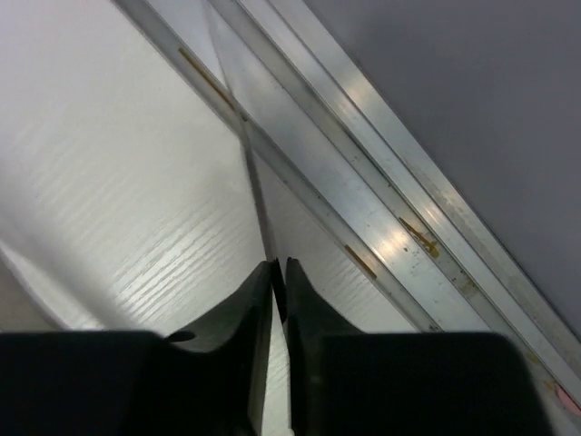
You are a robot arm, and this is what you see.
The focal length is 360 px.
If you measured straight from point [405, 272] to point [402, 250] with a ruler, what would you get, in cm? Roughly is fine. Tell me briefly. Straight line: 1 cm.
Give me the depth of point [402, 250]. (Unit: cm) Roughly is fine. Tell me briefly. 17 cm from the camera.
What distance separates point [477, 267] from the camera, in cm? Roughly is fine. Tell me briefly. Somewhere near 18 cm.
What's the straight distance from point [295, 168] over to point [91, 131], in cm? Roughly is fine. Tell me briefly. Close to 9 cm.
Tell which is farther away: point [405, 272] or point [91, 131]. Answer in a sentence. Point [405, 272] is deeper.
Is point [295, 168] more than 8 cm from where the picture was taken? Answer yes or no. Yes
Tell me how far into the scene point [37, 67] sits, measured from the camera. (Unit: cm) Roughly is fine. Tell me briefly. Looks like 14 cm.
